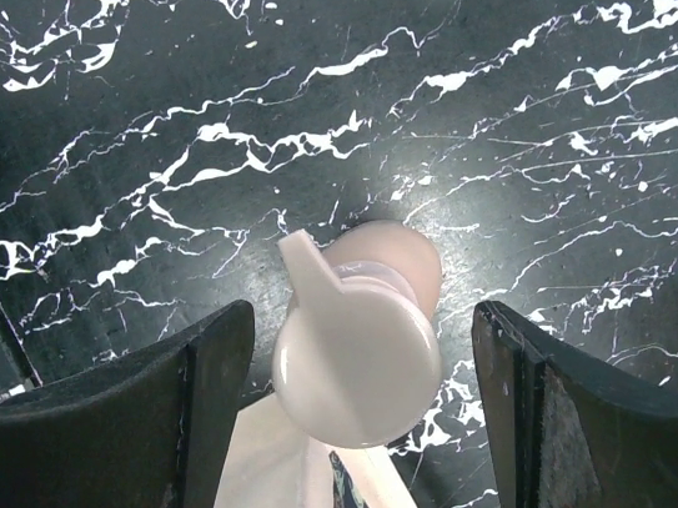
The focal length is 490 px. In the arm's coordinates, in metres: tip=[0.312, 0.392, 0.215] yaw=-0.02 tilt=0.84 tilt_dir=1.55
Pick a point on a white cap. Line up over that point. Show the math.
White cap: pixel (357, 363)
Going straight down, the gripper lands at: (363, 308)
Offset right in the image ≈ -0.001 m
Offset up in the image ≈ -0.013 m
Image right, in the arm's axes = (cos(yaw), sin(yaw)) = (cos(-0.02), sin(-0.02)) = (1.000, -0.020)
Image up, in the arm's axes = (-sin(yaw), cos(yaw)) = (0.020, 1.000)
Move = offset right * image right + offset up * image up = -0.001 * (1.000, -0.020) + (-0.013) * (0.020, 1.000) = (-0.001, -0.013) m
New position = tip + move = (0.312, 0.392) + (-0.001, -0.013) = (0.311, 0.379) m
Distance to move = sqrt((-0.001)^2 + (-0.013)^2) = 0.013 m
Lined up to begin with (within 0.02 m)? 0.013 < 0.02, so yes
